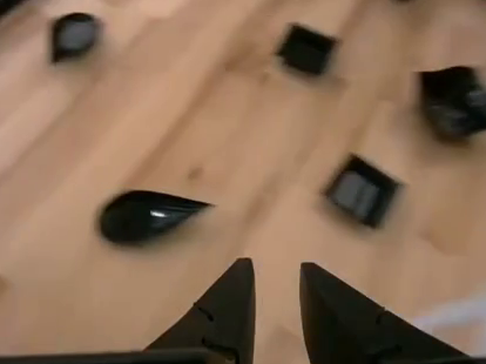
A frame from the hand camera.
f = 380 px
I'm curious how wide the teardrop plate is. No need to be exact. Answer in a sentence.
Measured across, the teardrop plate comes to 4 cm.
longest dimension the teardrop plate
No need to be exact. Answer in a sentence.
The estimate for the length of the teardrop plate is 8 cm.
